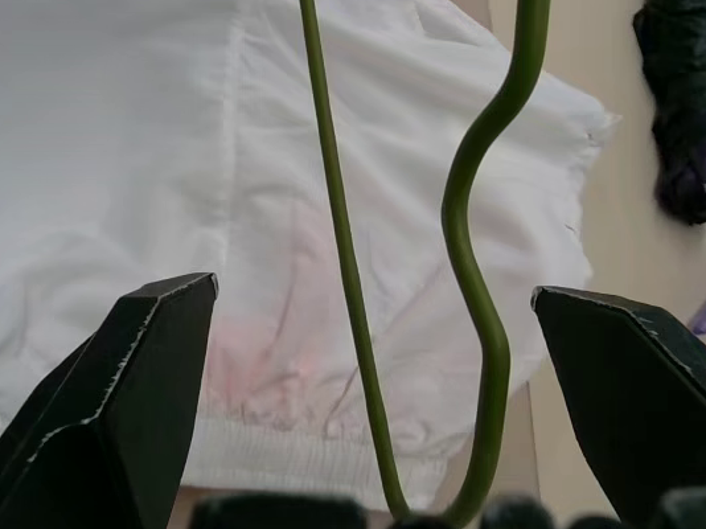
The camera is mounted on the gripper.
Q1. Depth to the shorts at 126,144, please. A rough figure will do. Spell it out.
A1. Two hundred twenty-eight millimetres

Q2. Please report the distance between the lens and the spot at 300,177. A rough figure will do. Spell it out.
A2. Two hundred sixty-four millimetres

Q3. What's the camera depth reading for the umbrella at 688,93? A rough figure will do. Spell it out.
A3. Four hundred fifty-one millimetres

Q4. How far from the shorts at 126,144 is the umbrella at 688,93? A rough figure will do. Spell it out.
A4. Four hundred fifty-eight millimetres

